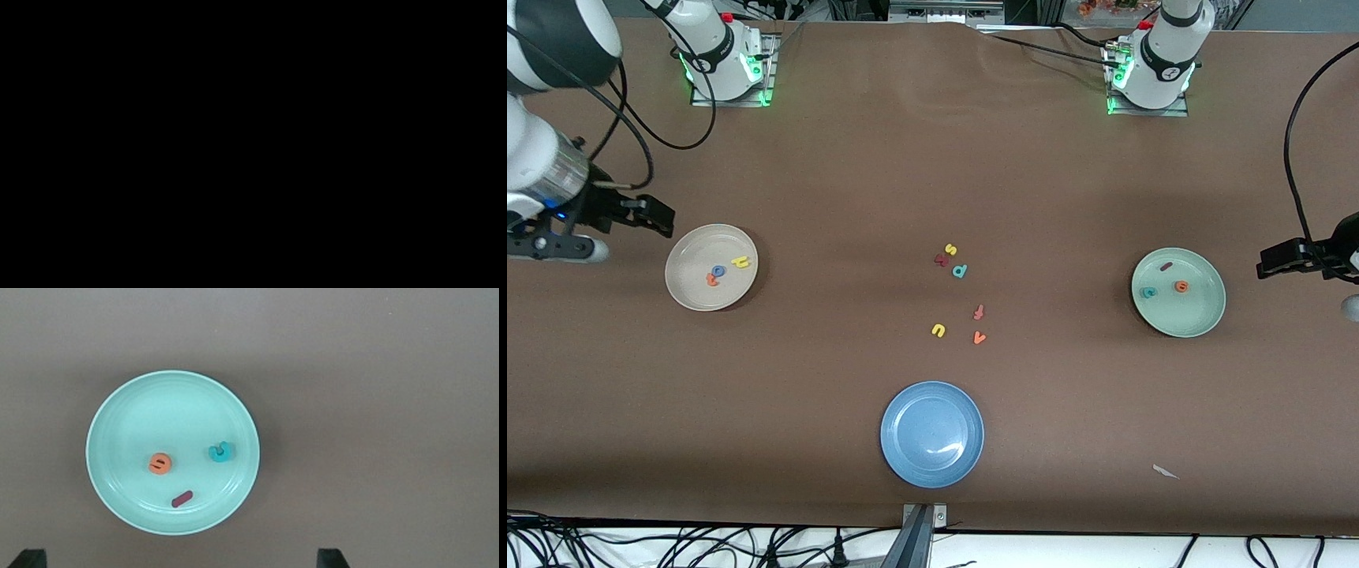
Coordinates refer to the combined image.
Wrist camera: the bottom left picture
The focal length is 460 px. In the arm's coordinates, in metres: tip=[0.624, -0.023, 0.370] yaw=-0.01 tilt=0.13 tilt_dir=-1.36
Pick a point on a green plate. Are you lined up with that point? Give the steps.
Green plate: at (120, 452)
Going straight down, the gripper lands at: (192, 372)
Gap right in the image ≈ -0.089 m
Gap up in the image ≈ -0.095 m
Image right, in the arm's axes = (cos(yaw), sin(yaw)) = (cos(-0.01), sin(-0.01)) = (1.000, -0.010)
Image up, in the arm's axes = (-sin(yaw), cos(yaw)) = (0.010, 1.000)
Move = gap right · image right + gap up · image up = -0.089 · (1.000, -0.010) + (-0.095) · (0.010, 1.000) = (-0.090, -0.094) m
New position = tip + move = (0.624, -0.023) + (-0.090, -0.094) = (0.534, -0.117) m
Distance to move = √((-0.090)² + (-0.094)²) = 0.130 m
Lined up (within 0.02 m)? 0.130 ≥ 0.02, so no
